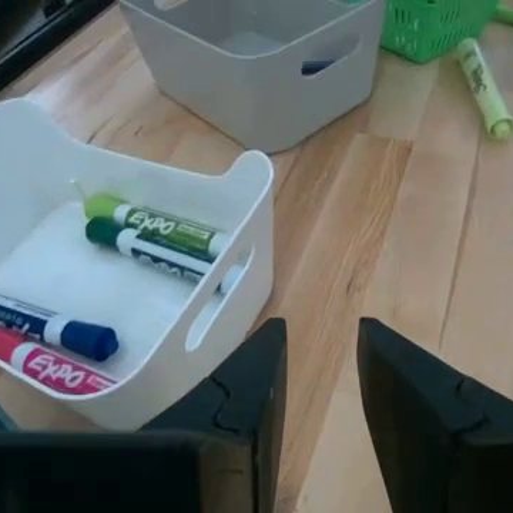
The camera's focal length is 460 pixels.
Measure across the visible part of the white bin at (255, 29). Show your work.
Real size ≈ 18.2 cm
Edges: (154, 76), (372, 76)
Size in the image = 372 - 154 = 218 px
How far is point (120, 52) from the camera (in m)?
0.481
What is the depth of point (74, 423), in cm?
22.9
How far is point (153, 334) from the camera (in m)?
0.253
